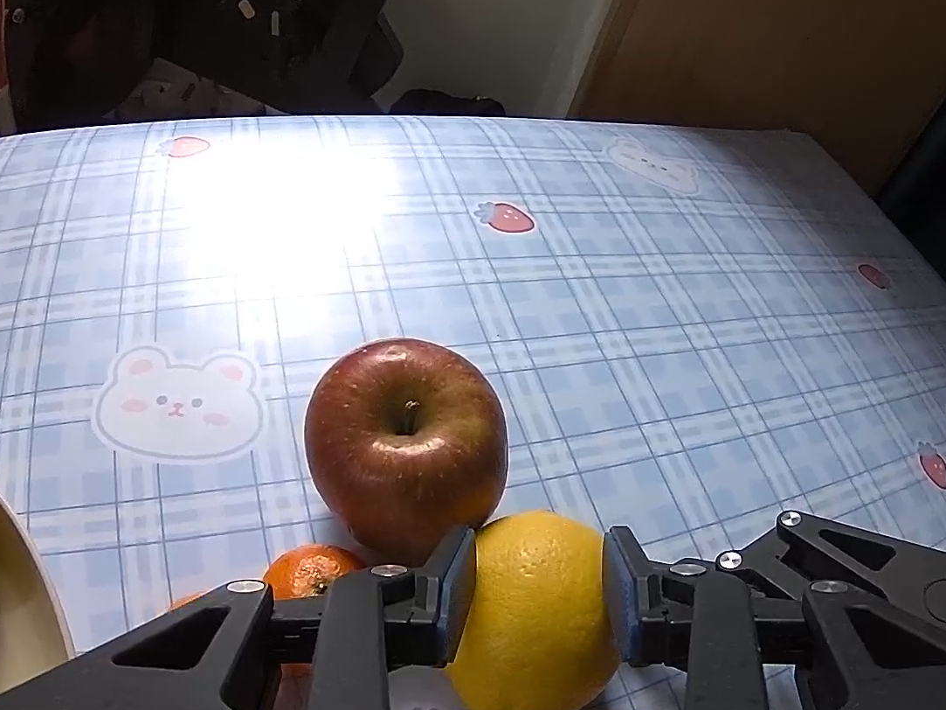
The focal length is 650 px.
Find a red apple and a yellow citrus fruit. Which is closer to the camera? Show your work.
Red apple: pixel (405, 424), depth ~ 17.8 cm
Yellow citrus fruit: pixel (536, 653), depth ~ 13.9 cm
Comparison: 13.9 < 17.8
Closer to the camera: yellow citrus fruit
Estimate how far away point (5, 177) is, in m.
0.244
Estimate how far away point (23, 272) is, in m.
0.217
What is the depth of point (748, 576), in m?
0.193
